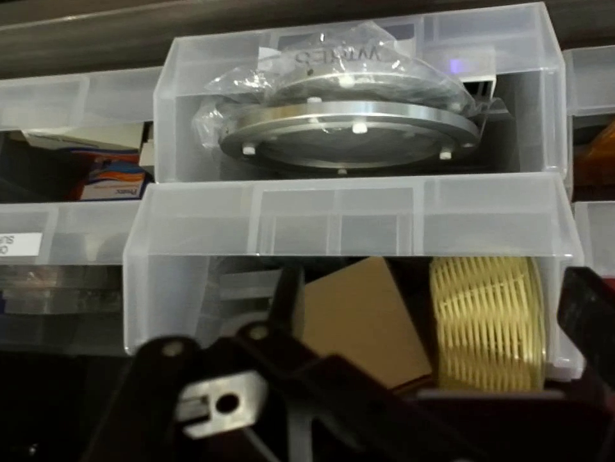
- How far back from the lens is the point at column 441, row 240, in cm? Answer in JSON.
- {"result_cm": 26.6}
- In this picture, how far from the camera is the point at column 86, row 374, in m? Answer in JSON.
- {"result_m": 0.688}
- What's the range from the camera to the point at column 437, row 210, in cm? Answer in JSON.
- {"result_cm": 27.2}
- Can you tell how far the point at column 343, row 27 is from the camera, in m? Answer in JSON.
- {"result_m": 0.324}
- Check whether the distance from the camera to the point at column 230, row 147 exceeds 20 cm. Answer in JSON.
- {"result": true}
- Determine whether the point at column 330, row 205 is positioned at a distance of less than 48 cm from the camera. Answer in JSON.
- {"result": true}
